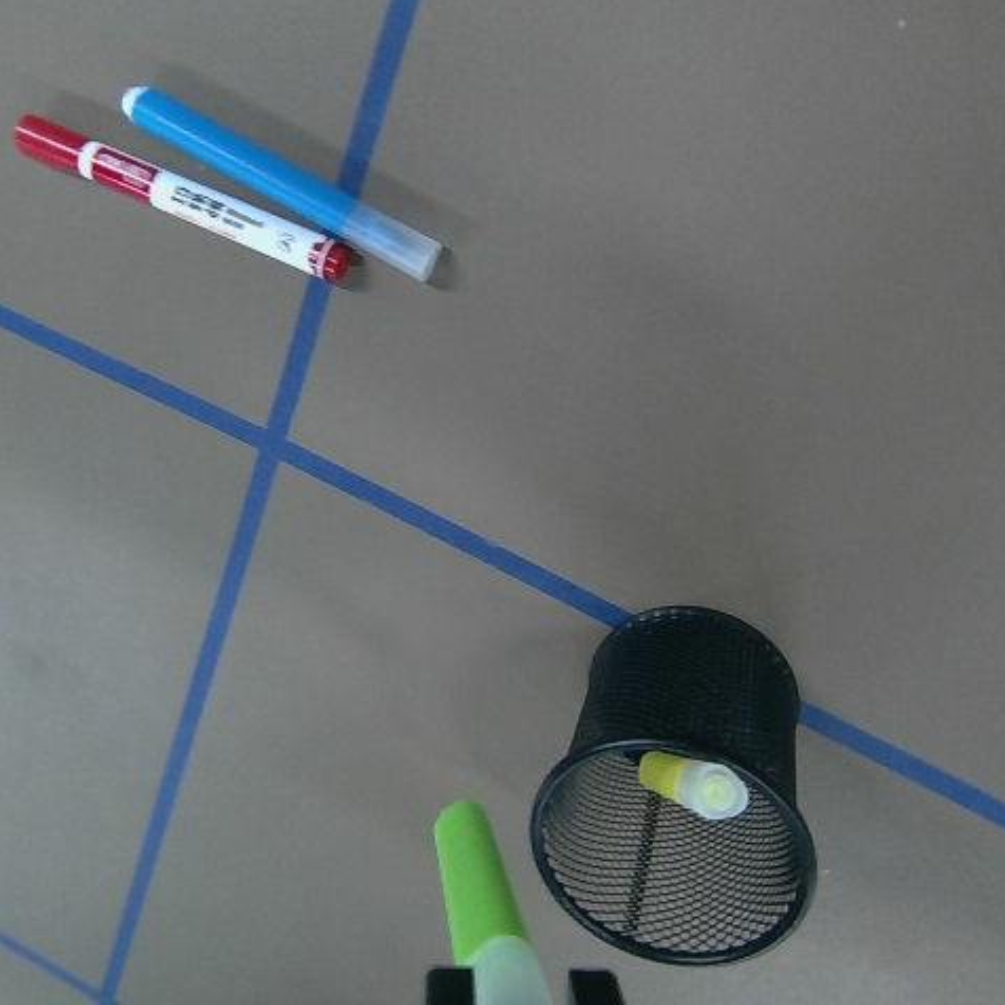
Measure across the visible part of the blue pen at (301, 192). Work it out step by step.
Actual size ≈ 13.5 cm
Endpoints: (123, 95), (433, 264)
Apparent size = √((433 - 123)² + (264 - 95)²) = 353 px
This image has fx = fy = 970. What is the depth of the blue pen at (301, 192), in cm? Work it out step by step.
Depth = focal length × actual size / apparent size = 970 × 13.5 / 353 = 37.1 cm
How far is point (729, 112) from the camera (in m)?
0.316
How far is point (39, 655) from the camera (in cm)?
50.6
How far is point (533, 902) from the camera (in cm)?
46.1
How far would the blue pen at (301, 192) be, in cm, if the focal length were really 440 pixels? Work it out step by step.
Depth = focal length × actual size / apparent size = 440 × 13.5 / 353 = 16.8 cm
